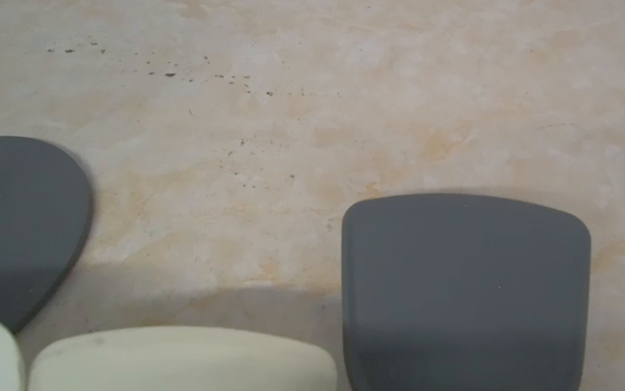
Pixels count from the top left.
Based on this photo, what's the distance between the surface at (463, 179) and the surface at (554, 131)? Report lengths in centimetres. around 6.4 cm
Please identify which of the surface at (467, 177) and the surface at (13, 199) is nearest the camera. the surface at (467, 177)
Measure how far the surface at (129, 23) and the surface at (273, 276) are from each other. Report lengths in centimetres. around 23.3 cm
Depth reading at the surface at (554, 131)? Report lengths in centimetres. around 23.0 cm
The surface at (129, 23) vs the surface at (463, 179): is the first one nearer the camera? no
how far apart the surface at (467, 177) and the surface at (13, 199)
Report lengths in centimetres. around 22.7 cm
